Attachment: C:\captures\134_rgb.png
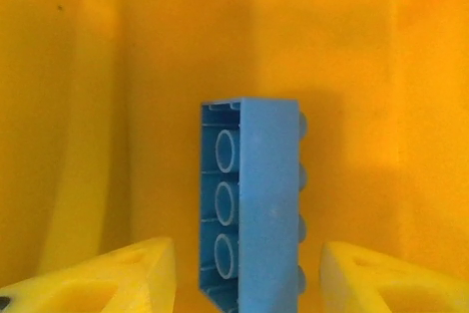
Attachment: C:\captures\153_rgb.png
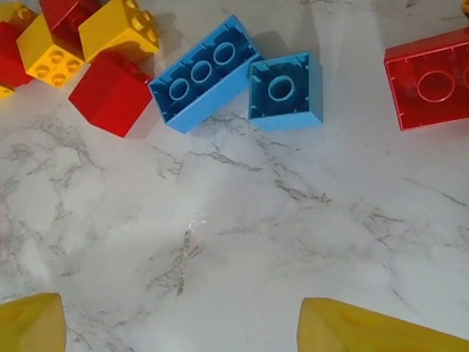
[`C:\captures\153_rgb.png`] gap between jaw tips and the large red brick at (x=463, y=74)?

About 14.7 cm.

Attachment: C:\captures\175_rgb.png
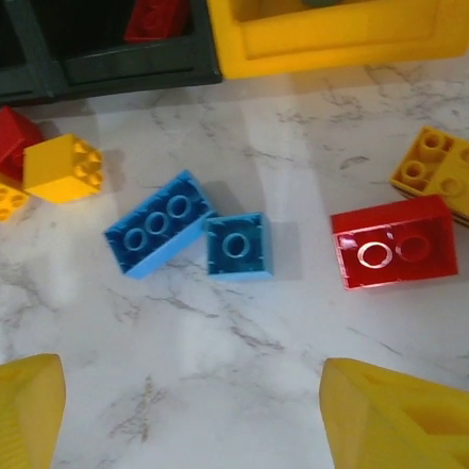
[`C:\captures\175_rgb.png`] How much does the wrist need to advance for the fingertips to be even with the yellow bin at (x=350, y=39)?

Around 15.6 cm forward.

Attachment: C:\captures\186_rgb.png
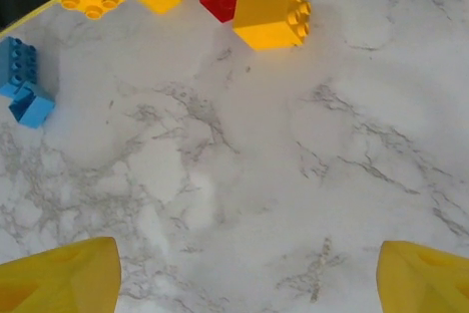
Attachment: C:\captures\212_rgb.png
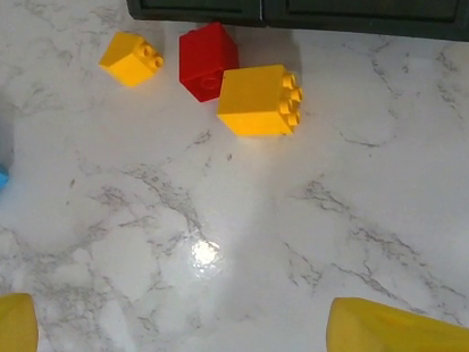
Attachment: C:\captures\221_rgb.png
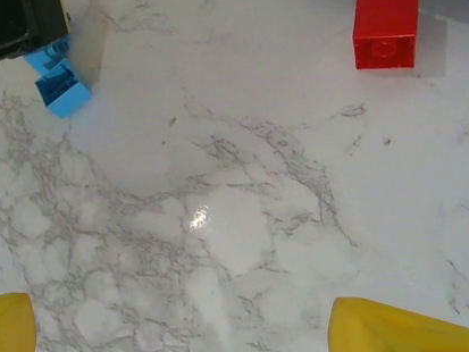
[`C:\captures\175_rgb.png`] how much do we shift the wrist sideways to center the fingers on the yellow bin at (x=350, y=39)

Probably 7.7 cm right.

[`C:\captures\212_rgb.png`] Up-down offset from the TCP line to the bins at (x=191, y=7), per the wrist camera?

Go 2.9 cm up.

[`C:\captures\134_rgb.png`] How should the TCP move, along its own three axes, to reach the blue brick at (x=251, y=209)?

0.1 cm right, 0.1 cm up and 1.7 cm forward from the fingertips.

